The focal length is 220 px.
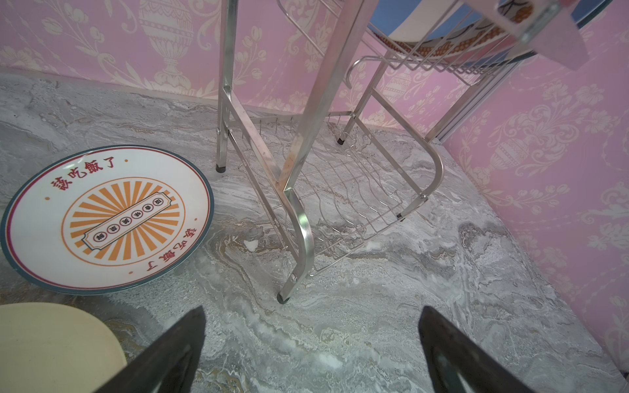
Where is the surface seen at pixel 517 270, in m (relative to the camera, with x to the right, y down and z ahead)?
(0.508, 0.178, 0.545)

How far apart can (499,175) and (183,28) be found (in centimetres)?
92.2

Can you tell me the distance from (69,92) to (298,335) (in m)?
0.513

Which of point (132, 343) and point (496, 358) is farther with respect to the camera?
point (496, 358)

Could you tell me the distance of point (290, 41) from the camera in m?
0.463

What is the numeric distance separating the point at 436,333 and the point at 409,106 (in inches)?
29.83

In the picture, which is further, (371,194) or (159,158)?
(371,194)

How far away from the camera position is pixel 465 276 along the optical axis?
0.463 meters

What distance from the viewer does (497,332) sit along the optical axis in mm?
410

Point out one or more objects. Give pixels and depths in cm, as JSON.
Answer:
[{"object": "sunburst plate", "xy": [102, 218], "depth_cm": 27.4}, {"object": "cream plate", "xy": [51, 340], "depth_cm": 20.5}, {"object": "table", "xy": [374, 323], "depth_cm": 33.3}]

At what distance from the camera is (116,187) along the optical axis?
30.2 cm

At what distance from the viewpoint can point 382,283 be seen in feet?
1.246

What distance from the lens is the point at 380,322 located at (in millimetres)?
337

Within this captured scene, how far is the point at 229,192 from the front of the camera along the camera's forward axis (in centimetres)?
37.1

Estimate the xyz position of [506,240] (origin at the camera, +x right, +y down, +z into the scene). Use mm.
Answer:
(531, 121, 601)

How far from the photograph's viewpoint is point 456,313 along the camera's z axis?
40.0 cm

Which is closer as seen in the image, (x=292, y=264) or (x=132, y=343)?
(x=132, y=343)

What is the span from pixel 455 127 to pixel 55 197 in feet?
3.416
